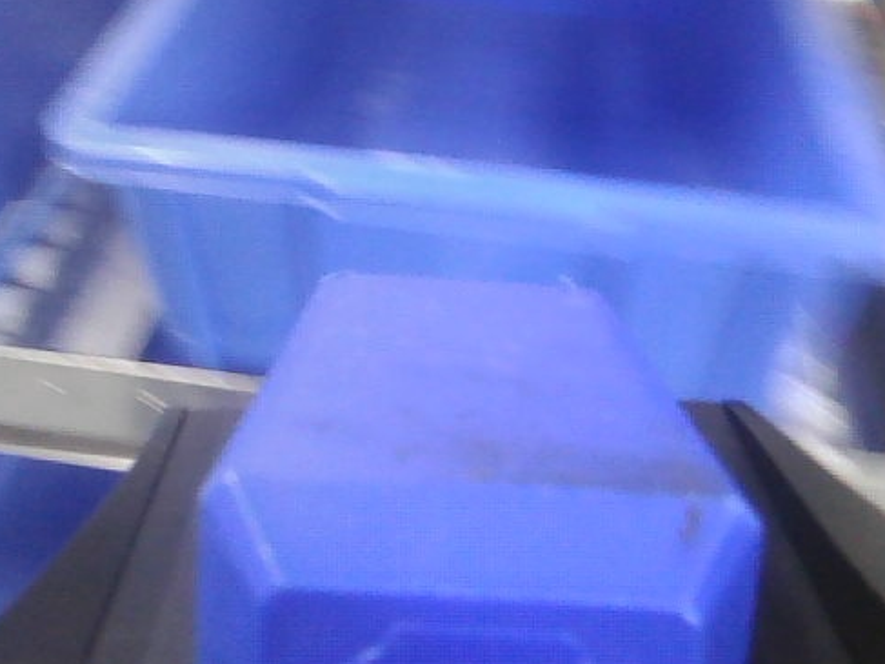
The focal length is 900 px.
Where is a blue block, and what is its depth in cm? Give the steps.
Pixel: (473, 486)
Edge pixels: (208, 480), (733, 480)
Apparent size = 733 - 208 = 525 px
Real size: about 4.2 cm
Depth = focal length * real size / apparent size = 900 * 4.2 / 525 = 7.2 cm
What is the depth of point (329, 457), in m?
0.075
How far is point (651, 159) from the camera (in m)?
0.655
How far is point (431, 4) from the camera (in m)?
0.812
